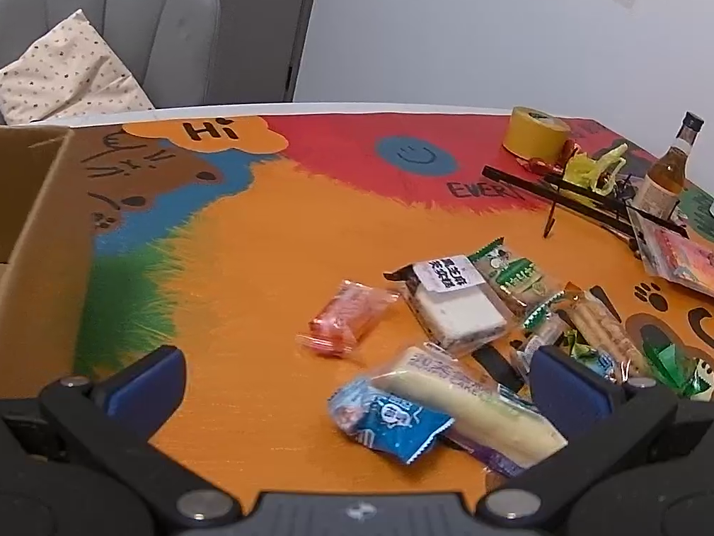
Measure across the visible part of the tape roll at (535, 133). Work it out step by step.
True span ≈ 7.6 cm
Opposite edges: (507, 127), (564, 144)
Span in pixels = sqrt((564 - 507)^2 + (144 - 127)^2) = 59 px
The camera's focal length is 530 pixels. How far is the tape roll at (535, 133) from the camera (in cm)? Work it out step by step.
Distance from the camera = focal length * true span / span in pixels = 530 * 7.6 / 59 = 68.3 cm
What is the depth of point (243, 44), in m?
1.99
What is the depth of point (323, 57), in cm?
196.2
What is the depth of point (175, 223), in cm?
38.3
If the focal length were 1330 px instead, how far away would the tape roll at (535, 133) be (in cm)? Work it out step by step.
Distance from the camera = focal length * true span / span in pixels = 1330 * 7.6 / 59 = 171.3 cm
